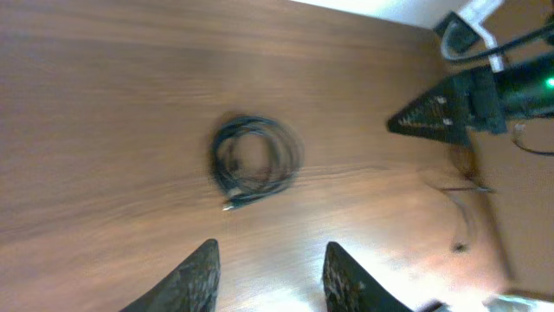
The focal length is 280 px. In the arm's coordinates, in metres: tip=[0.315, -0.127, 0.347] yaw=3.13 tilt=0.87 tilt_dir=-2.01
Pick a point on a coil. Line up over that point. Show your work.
Coil: at (220, 165)
Where the gripper would land: (163, 247)
Error right in the image ≈ 0.072 m
Error up in the image ≈ 0.132 m
Image right, in the arm's axes = (cos(yaw), sin(yaw)) = (cos(3.13), sin(3.13)) = (-1.000, 0.012)
Image up, in the arm's axes = (-sin(yaw), cos(yaw)) = (-0.012, -1.000)
Move = error right × image right + error up × image up = 0.072 × (-1.000, 0.012) + 0.132 × (-0.012, -1.000) = (-0.074, -0.131) m
Goal = tip + move = (0.315, -0.127) + (-0.074, -0.131) = (0.241, -0.258) m
Length of the move = √((-0.074)² + (-0.131)²) = 0.150 m
Lined up before moving (within 0.02 m)? 0.150 ≥ 0.02, so no
